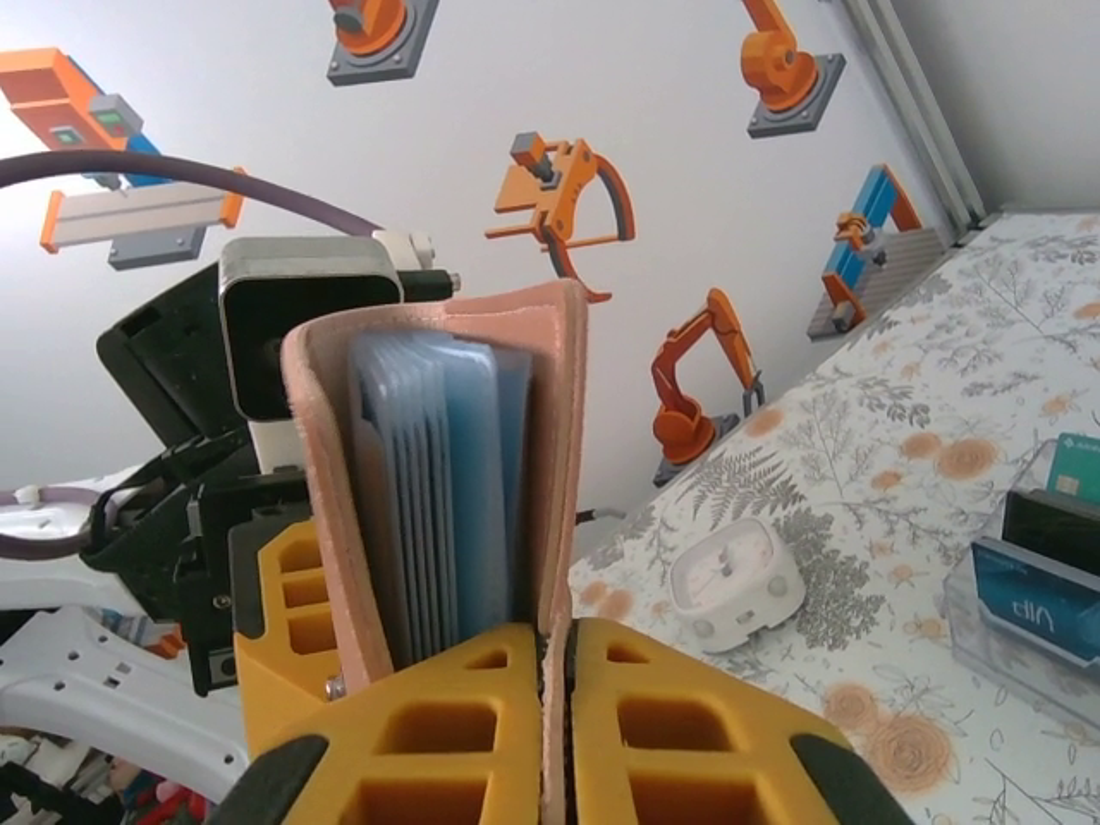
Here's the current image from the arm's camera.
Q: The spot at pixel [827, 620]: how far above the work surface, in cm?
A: about 0.0 cm
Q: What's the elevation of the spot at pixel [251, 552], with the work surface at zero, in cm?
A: about 33.0 cm
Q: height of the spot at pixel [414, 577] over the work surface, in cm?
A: about 33.0 cm
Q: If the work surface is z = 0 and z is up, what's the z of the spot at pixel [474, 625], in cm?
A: about 31.9 cm
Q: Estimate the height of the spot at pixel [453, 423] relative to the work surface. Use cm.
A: about 34.2 cm
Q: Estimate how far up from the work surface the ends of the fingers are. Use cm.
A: about 30.8 cm
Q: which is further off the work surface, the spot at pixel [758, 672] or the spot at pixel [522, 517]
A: the spot at pixel [522, 517]
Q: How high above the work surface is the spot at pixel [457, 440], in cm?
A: about 34.0 cm
